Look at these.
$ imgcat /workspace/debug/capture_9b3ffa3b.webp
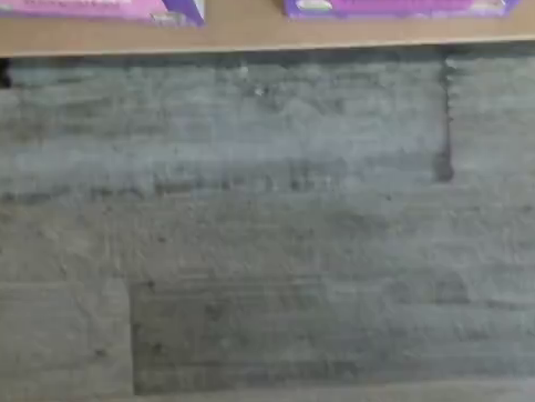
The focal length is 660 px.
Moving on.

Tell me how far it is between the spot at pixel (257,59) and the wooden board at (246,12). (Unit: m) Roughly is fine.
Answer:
Roughly 0.07 m
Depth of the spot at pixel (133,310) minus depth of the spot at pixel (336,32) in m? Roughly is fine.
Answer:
Roughly 0.07 m
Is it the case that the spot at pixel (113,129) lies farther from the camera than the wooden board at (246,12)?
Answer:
Yes
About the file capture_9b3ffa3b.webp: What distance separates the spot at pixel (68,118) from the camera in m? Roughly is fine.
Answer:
Roughly 0.51 m
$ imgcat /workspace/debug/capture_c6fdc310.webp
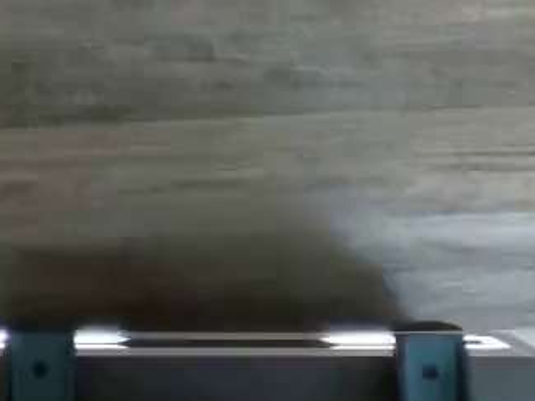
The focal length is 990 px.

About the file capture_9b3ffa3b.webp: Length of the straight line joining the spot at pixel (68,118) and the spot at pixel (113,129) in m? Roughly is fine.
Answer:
Roughly 0.03 m
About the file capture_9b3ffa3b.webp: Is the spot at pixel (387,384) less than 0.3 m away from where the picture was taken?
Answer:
No
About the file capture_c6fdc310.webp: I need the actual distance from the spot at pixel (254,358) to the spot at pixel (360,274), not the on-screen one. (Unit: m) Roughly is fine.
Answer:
Roughly 0.35 m
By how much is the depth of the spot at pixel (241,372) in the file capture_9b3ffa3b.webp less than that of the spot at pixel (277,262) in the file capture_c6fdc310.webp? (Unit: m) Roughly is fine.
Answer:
0.47 m
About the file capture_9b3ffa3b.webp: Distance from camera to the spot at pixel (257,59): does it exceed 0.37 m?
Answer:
Yes
